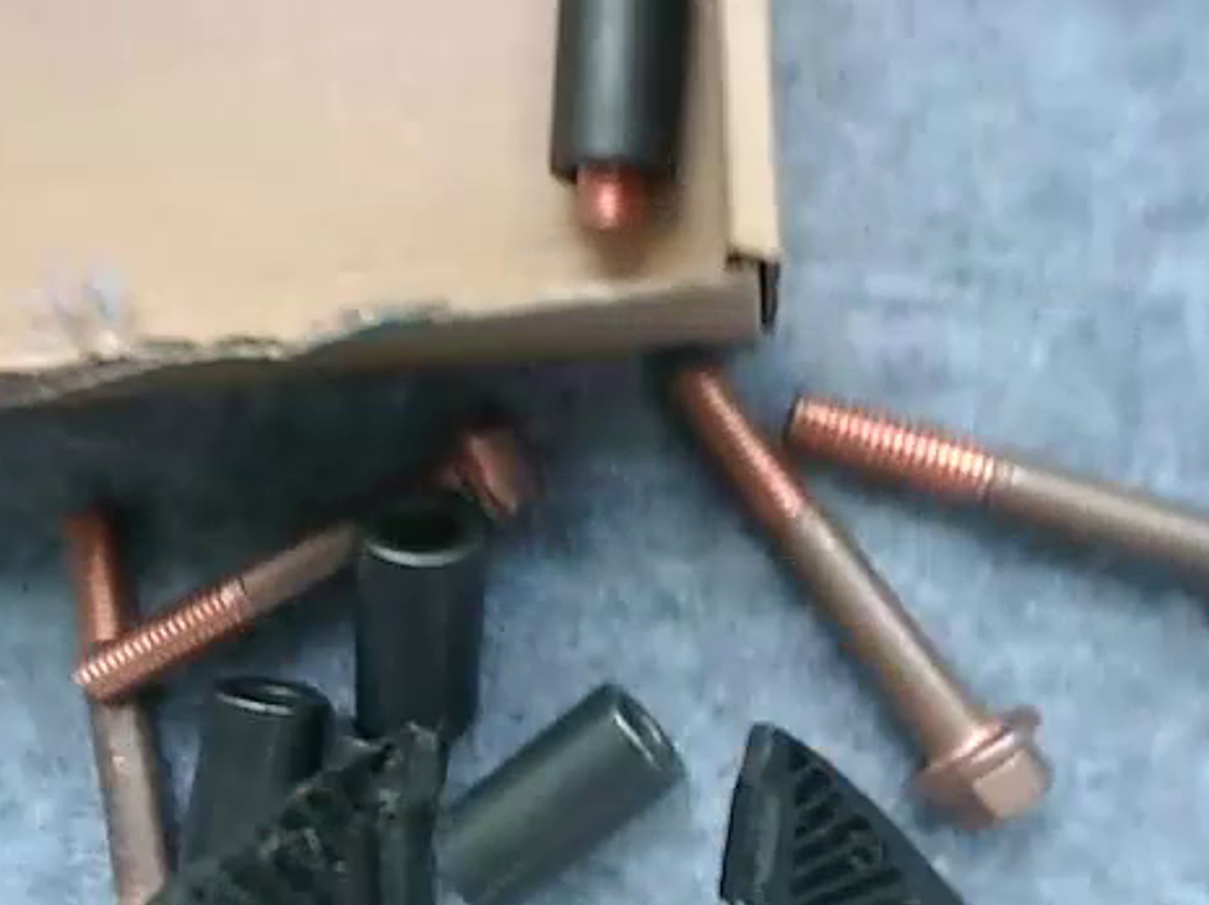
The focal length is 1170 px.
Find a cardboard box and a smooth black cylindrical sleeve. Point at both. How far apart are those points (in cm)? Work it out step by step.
Cardboard box: pixel (297, 149), depth ≈ 18.1 cm
Smooth black cylindrical sleeve: pixel (557, 804), depth ≈ 15.9 cm
Difference across the image ≈ 10.4 cm
Depth difference = 18.1 − 15.9 = 2.2 cm
Total distance = √(difference across the image² + depth difference²) = √(10.4² + 2.2²) = 10.6 cm
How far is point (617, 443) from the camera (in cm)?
17.2
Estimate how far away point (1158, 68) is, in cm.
15.7
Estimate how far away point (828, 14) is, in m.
0.167
